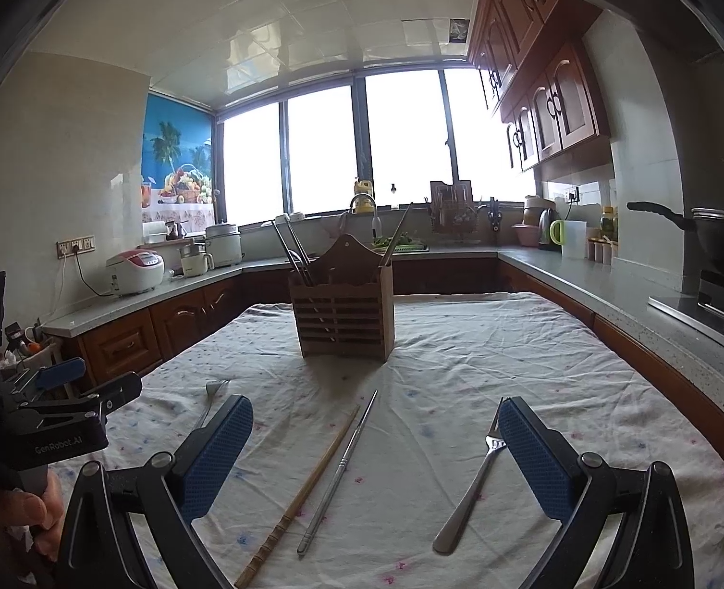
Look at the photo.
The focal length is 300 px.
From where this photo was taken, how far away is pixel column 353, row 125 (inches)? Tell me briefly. In camera coordinates, pixel column 353, row 125 has a depth of 81.1 in.
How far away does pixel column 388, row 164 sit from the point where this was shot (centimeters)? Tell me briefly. The estimated depth of pixel column 388, row 164 from the camera is 208.0 cm.
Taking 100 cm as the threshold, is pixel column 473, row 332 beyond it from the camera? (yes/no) No.
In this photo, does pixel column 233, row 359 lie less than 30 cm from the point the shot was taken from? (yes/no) No.
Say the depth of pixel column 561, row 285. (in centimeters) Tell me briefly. The camera sees pixel column 561, row 285 at a depth of 60.7 cm.
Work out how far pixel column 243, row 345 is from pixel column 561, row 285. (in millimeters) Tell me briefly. The real-world distance between pixel column 243, row 345 and pixel column 561, row 285 is approximately 730 mm.
